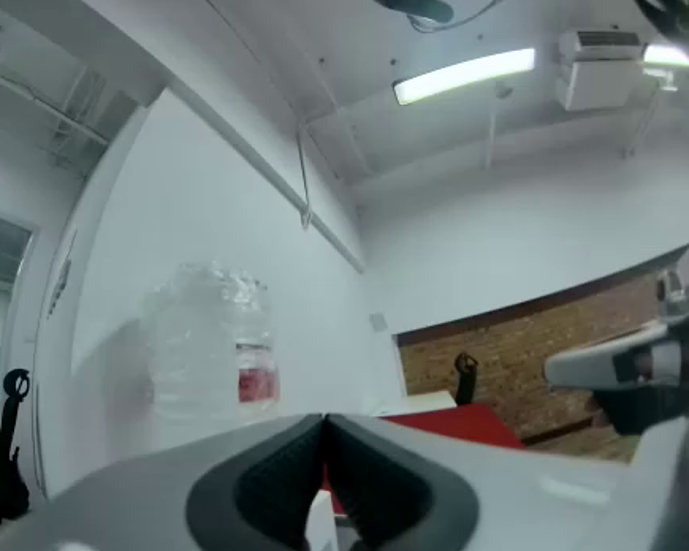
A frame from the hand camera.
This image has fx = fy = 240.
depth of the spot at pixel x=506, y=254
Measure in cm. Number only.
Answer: 210
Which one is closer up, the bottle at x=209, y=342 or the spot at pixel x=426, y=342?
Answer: bottle at x=209, y=342
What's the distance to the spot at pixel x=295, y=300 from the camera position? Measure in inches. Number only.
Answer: 42
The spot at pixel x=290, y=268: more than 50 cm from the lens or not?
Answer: Yes.
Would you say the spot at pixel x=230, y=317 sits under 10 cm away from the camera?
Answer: No.
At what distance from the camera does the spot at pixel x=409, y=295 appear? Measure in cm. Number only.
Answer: 231
